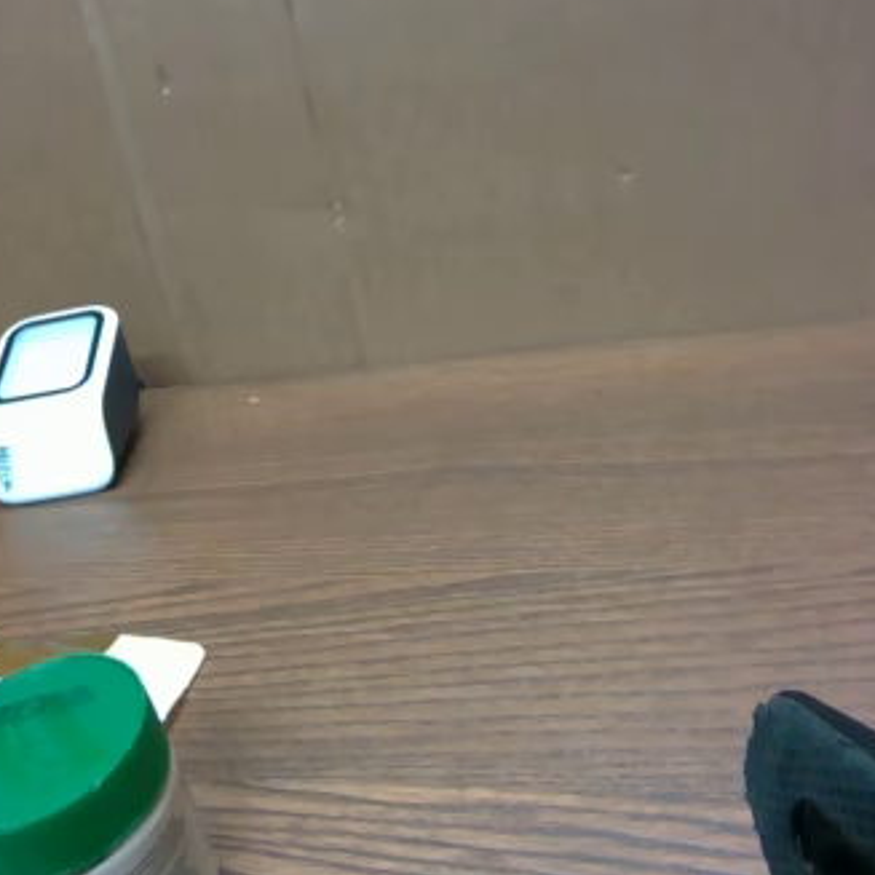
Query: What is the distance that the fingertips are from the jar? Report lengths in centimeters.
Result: 15.8 centimetres.
